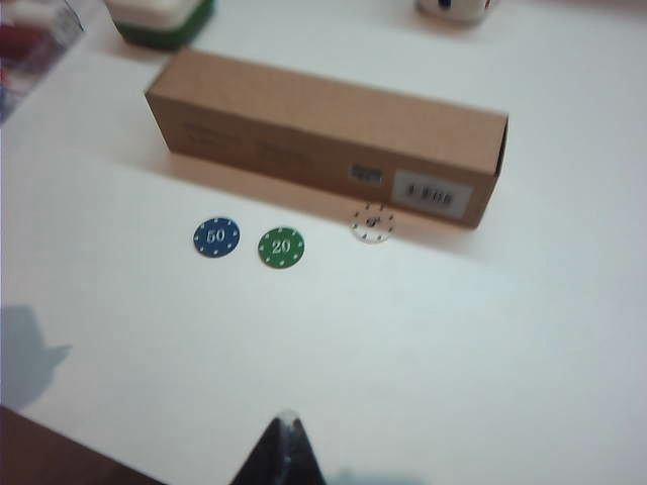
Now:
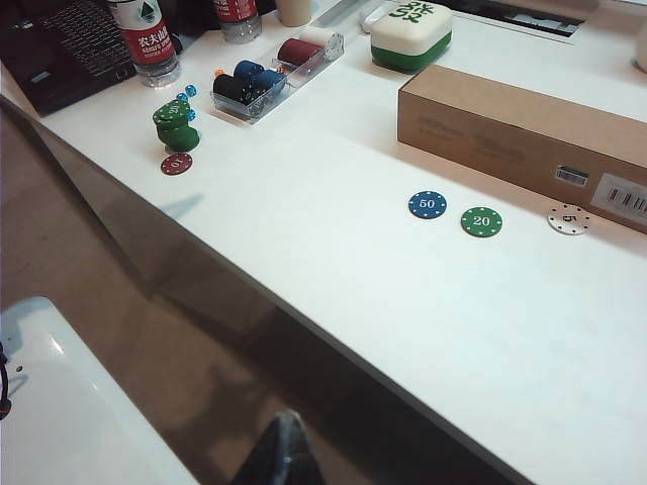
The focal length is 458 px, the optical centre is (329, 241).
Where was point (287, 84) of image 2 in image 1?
[9, 92]
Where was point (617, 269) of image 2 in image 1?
[428, 274]
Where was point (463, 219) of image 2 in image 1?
[260, 249]
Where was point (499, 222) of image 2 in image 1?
[301, 244]
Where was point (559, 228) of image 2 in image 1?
[364, 238]
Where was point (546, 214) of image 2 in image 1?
[349, 222]
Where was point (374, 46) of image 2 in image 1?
[117, 23]
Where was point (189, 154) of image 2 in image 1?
out of view
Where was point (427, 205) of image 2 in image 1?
[216, 238]
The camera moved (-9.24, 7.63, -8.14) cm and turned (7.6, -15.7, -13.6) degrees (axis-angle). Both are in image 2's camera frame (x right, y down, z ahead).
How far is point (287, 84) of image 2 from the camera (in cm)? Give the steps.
In image 1: (9, 92)
Lens distortion: small
Without the rotation = (9, 92) rotated by (-7.6, 15.7, 13.6) degrees = (205, 124)
Parallax in x = 205 − 287 = -82 px
Pixels from centre = 205 − 329 = -124 px
Depth = (focal length × move right − pixels from centre × move ahead) ÷ parallax = (458 × (-9.24) − (-124) × (-8.14)) ÷ (-82) = (-4231.92 − 1009.36) ÷ (-82) = -5241.28 ÷ (-82) = 63.9 cm
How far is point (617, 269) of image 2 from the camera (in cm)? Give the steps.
In image 1: (428, 274)
Lens distortion: small
Without the rotation = (428, 274) rotated by (-7.6, 15.7, 13.6) degrees = (554, 384)
Parallax in y = 384 − 269 = 115 px
Pixels from centre = 384 − 241 = 143 px
Depth = (focal length × move down − pixels from centre × move ahead) ÷ parallax = (458 × 7.63 − 143 × (-8.14)) ÷ 115 = (3494.54 − (-1164.02)) ÷ 115 = 4658.56 ÷ 115 = 40.5 cm
